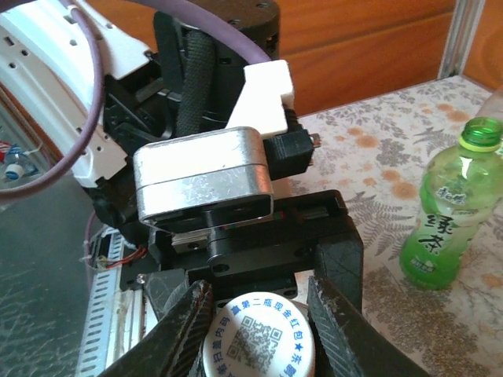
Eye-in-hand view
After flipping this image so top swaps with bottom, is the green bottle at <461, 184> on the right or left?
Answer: right
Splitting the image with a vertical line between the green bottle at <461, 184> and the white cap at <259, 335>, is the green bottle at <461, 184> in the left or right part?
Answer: right
